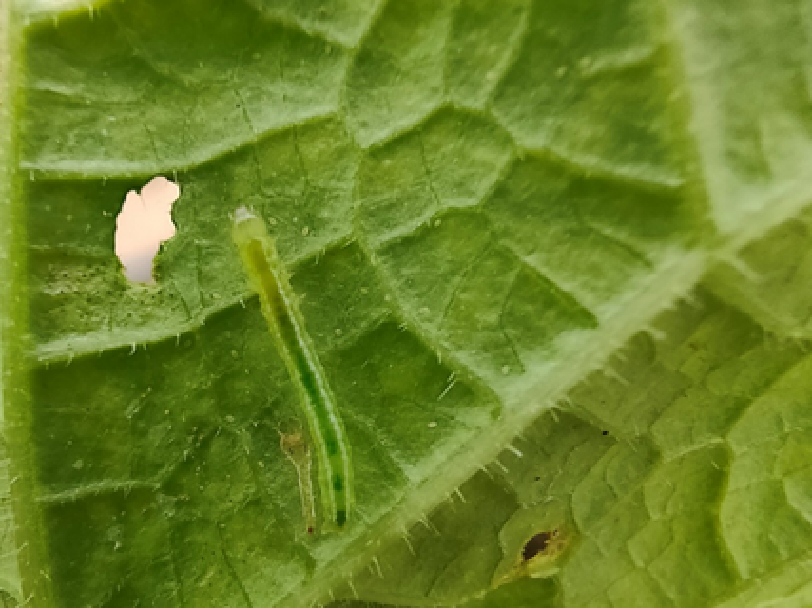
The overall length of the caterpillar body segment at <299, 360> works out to 0.7 in.
